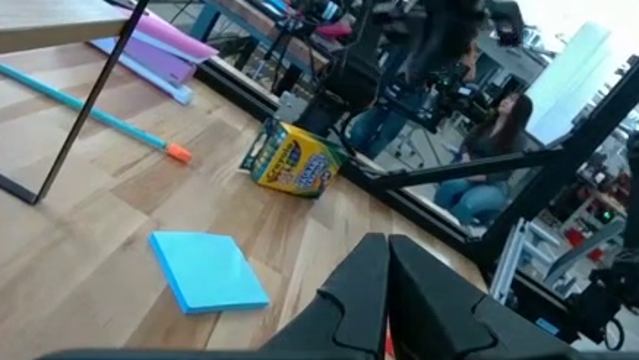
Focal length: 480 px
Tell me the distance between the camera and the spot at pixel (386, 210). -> about 30.0in
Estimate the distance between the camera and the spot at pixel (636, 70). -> about 26.3in
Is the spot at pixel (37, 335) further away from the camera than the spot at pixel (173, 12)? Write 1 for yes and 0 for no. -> 0
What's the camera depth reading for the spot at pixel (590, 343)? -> about 31.4in
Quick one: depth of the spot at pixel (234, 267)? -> about 15.6in
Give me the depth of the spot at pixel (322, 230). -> about 22.0in
